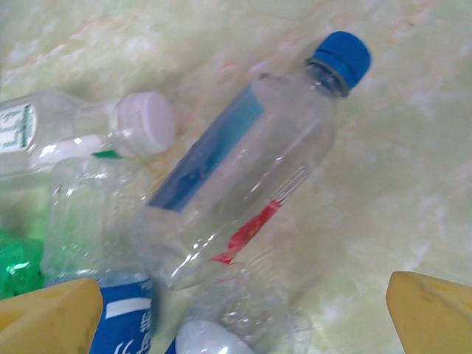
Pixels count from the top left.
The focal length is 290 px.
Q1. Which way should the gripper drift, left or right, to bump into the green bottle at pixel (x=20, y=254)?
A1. Left.

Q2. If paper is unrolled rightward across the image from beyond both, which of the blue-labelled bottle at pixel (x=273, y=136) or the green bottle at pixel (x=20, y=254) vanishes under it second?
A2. The blue-labelled bottle.

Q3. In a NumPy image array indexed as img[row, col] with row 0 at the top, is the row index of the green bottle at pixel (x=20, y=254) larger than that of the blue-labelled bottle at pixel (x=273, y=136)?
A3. Yes.

